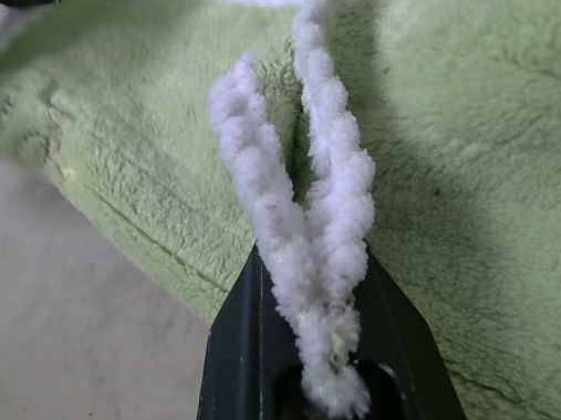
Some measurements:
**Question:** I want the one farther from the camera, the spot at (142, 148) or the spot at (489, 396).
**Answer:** The spot at (142, 148) is more distant.

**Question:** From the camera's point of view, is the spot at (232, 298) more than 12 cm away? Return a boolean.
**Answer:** False

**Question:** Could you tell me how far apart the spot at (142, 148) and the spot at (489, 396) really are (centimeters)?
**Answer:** They're about 10.1 cm apart.

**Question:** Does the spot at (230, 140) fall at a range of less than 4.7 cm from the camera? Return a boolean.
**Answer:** False

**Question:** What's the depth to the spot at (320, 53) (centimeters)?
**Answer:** Roughly 9.1 cm from the viewpoint.

